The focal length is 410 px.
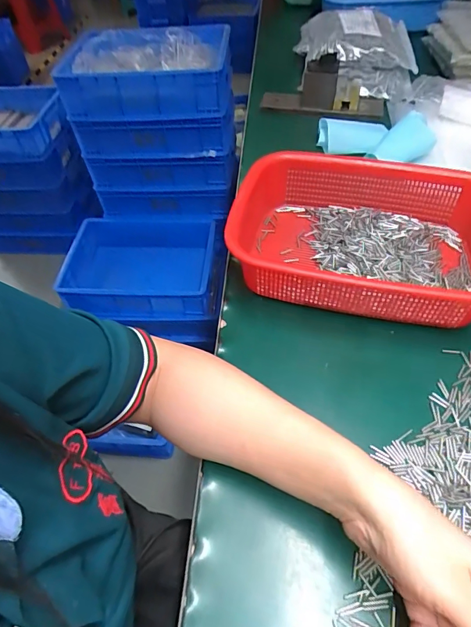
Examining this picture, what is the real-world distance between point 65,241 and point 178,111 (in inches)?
29.99

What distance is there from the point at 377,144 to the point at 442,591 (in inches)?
23.77

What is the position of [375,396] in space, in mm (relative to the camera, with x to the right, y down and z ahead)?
(130, 77, 385)

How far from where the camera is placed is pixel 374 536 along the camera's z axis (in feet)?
0.816

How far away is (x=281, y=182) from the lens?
21.40 inches

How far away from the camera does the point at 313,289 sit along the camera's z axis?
42.3cm

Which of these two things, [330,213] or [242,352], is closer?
[242,352]

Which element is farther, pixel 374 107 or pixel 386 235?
pixel 374 107

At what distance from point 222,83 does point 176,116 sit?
0.135 meters

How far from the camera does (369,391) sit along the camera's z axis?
1.276 feet

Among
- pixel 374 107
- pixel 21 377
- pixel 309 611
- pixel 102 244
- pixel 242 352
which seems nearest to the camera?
pixel 21 377

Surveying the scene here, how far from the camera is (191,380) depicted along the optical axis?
336 mm

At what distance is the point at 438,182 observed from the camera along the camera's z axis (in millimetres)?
493

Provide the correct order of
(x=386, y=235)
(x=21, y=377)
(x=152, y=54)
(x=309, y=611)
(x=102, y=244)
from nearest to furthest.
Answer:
1. (x=21, y=377)
2. (x=309, y=611)
3. (x=386, y=235)
4. (x=152, y=54)
5. (x=102, y=244)

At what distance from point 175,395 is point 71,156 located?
138.0 cm

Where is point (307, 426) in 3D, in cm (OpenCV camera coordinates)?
(5.1, 8.0, 29.4)

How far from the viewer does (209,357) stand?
36.1cm

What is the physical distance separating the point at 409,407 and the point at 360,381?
0.157ft

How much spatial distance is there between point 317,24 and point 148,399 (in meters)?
0.877

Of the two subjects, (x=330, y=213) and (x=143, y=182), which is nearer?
(x=330, y=213)

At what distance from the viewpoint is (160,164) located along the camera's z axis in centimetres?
113.0

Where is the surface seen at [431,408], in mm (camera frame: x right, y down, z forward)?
(178, 86, 377)

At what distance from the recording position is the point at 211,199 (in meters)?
1.215
